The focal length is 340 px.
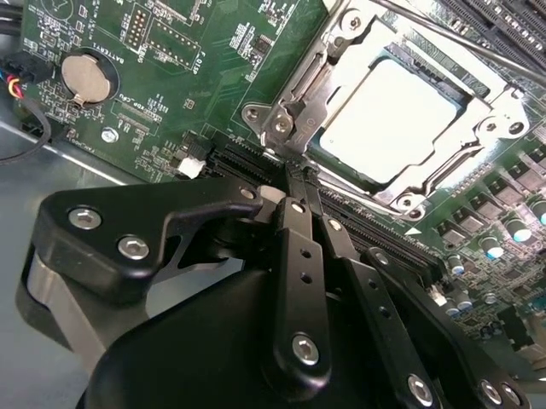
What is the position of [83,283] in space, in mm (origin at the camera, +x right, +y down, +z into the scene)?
(-37, 16, 67)

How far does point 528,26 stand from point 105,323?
155mm

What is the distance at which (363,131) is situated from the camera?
0.137 meters

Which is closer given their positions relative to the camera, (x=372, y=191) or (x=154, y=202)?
(x=154, y=202)

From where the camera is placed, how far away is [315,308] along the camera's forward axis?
0.242ft

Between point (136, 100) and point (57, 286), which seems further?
point (136, 100)

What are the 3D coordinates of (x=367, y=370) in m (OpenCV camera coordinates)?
(0.020, 0.036, 0.072)

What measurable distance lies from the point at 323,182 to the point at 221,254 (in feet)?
0.235

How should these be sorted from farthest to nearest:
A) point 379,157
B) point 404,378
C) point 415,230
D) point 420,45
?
point 415,230
point 379,157
point 420,45
point 404,378

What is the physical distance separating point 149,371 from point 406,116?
0.123 m

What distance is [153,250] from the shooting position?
0.235 feet

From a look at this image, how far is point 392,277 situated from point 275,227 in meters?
0.041

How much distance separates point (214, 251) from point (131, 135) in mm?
84

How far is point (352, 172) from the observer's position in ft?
0.510

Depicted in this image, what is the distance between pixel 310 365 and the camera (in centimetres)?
6.0

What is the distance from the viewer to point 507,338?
20.6 cm

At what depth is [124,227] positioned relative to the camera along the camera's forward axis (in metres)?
0.073

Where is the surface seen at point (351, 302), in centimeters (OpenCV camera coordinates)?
(2.1, 2.6, 8.8)

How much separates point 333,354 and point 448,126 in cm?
10.4

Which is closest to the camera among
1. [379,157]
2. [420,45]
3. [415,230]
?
[420,45]

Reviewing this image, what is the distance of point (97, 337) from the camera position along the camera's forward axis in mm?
61

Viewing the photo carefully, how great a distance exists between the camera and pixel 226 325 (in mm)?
68

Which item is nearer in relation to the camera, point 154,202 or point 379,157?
point 154,202
